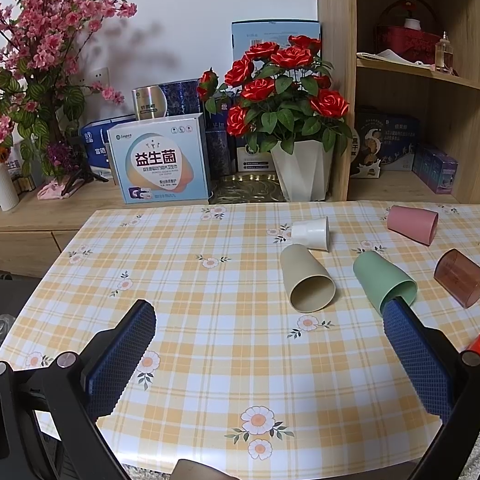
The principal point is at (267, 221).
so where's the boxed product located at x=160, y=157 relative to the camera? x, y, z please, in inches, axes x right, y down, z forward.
-11.4, -6.6, 28.4

